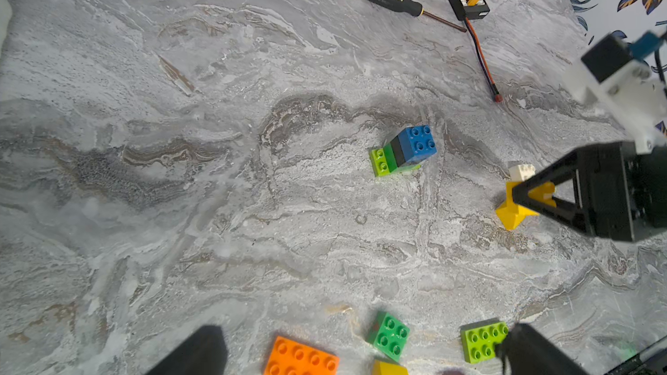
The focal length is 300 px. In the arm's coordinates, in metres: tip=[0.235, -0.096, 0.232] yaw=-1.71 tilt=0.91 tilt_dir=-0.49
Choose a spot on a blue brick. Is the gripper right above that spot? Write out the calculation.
Blue brick: pixel (414, 138)
Going straight down, the gripper lands at: (273, 311)
Gap right in the image: about 0.128 m
Gap up in the image: about 0.166 m
Image right, in the arm's axes = (cos(yaw), sin(yaw)) = (cos(-1.71), sin(-1.71)) = (-0.139, -0.990)
Image up, in the arm's axes = (-sin(yaw), cos(yaw)) = (0.990, -0.139)
Move = gap right * image right + gap up * image up = 0.128 * (-0.139, -0.990) + 0.166 * (0.990, -0.139) = (0.147, -0.150) m
Target = tip + move = (0.235, -0.096) + (0.147, -0.150) = (0.382, -0.246) m
Length of the move = sqrt(0.147^2 + (-0.150)^2) = 0.210 m
Lined up (within 0.02 m)? 0.210 >= 0.02, so no
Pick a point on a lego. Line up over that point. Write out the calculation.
Lego: pixel (300, 367)
Going straight down, the gripper lands at: (273, 311)
Gap right in the image: about 0.026 m
Gap up in the image: about -0.043 m
Image right, in the arm's axes = (cos(yaw), sin(yaw)) = (cos(-1.71), sin(-1.71)) = (-0.139, -0.990)
Image up, in the arm's axes = (-sin(yaw), cos(yaw)) = (0.990, -0.139)
Move = gap right * image right + gap up * image up = 0.026 * (-0.139, -0.990) + (-0.043) * (0.990, -0.139) = (-0.046, -0.020) m
Target = tip + move = (0.235, -0.096) + (-0.046, -0.020) = (0.189, -0.116) m
Length of the move = sqrt((-0.046)^2 + (-0.020)^2) = 0.050 m
Lined up before the move (within 0.02 m)? 0.050 >= 0.02, so no
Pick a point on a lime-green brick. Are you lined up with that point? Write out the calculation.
Lime-green brick: pixel (480, 338)
Going straight down, the gripper lands at: (273, 311)
Gap right in the image: about 0.236 m
Gap up in the image: about -0.032 m
Image right, in the arm's axes = (cos(yaw), sin(yaw)) = (cos(-1.71), sin(-1.71)) = (-0.139, -0.990)
Image up, in the arm's axes = (-sin(yaw), cos(yaw)) = (0.990, -0.139)
Move = gap right * image right + gap up * image up = 0.236 * (-0.139, -0.990) + (-0.032) * (0.990, -0.139) = (-0.064, -0.229) m
Target = tip + move = (0.235, -0.096) + (-0.064, -0.229) = (0.171, -0.325) m
Length of the move = sqrt((-0.064)^2 + (-0.229)^2) = 0.238 m
Lined up (within 0.02 m)? 0.238 >= 0.02, so no
